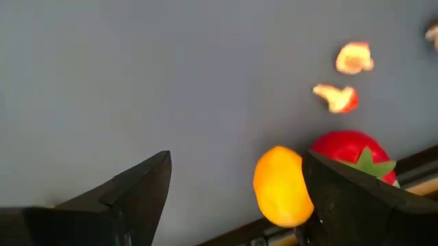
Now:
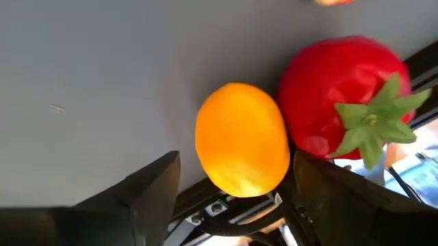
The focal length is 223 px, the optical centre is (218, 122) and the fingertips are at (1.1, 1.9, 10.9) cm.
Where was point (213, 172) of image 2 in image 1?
[262, 200]
